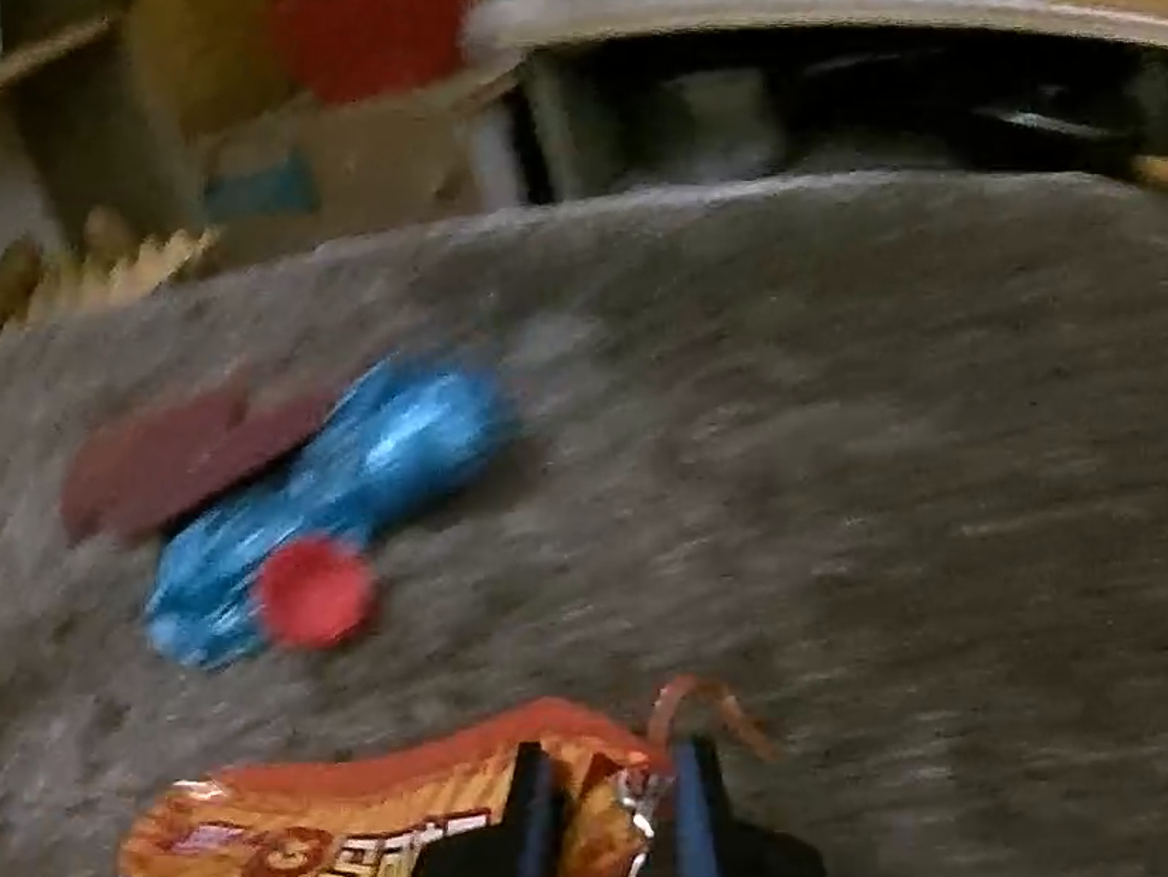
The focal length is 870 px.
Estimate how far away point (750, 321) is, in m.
0.316
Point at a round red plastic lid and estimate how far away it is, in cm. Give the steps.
Pixel: (311, 587)
Edges: (315, 535), (315, 647)
Size in pixels = 647 - 535 = 112 px
Actual size ~ 3.1 cm
Depth = focal length * actual size / size in pixels = 870 * 3.1 / 112 = 24.1 cm
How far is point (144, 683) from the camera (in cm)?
23.8
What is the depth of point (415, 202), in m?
0.700
